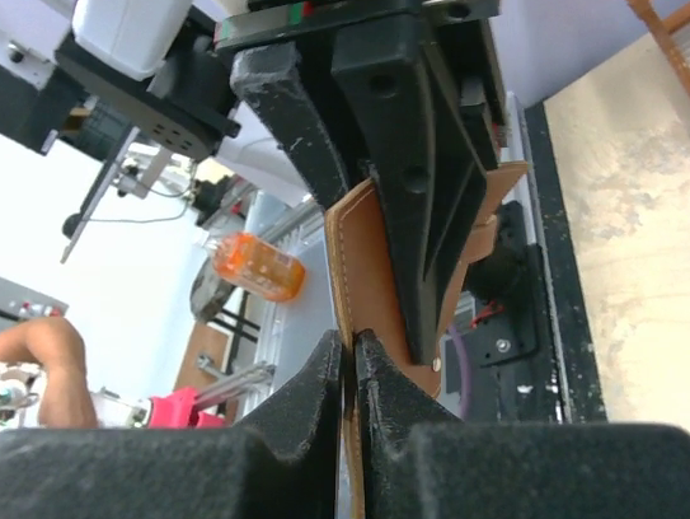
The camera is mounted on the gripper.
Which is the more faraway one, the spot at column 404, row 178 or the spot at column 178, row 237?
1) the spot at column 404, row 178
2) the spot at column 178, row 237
2
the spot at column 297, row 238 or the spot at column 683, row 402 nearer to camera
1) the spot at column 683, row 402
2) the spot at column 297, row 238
1
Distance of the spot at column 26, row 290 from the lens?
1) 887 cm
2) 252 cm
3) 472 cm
2
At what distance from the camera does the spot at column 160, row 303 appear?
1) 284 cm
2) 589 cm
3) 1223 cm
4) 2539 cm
1
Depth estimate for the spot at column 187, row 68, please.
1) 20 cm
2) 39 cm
2
